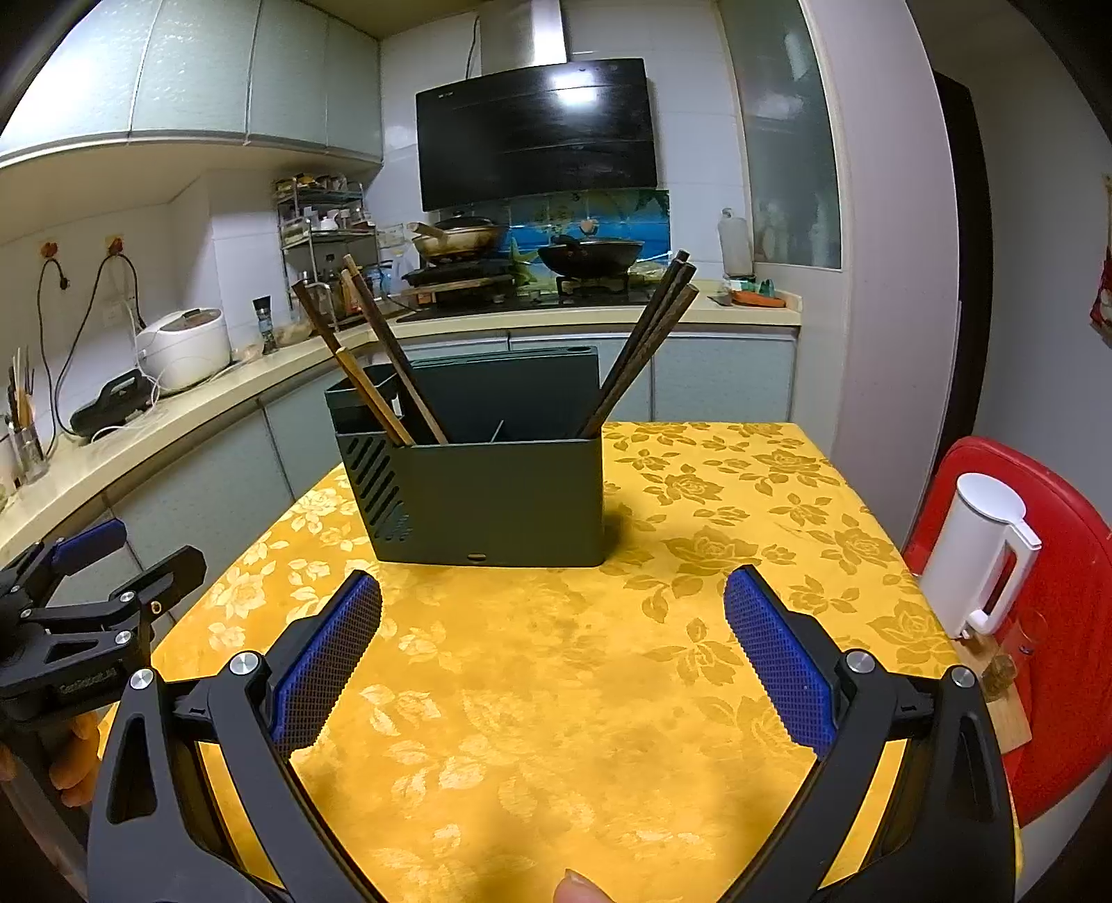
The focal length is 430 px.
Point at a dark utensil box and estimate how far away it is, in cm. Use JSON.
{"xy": [515, 490], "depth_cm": 31.4}
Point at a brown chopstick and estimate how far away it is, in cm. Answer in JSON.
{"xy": [395, 431], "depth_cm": 29.8}
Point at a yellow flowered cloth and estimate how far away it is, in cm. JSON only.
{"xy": [522, 725], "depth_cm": 21.4}
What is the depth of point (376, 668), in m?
0.254
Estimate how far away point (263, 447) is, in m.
0.783
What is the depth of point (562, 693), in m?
0.234
